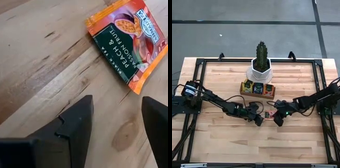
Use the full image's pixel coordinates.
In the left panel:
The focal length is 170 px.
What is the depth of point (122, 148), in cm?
12.1
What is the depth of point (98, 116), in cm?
11.4
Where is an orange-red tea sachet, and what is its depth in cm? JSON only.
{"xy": [129, 36], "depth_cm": 13.6}
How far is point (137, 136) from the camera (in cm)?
13.1
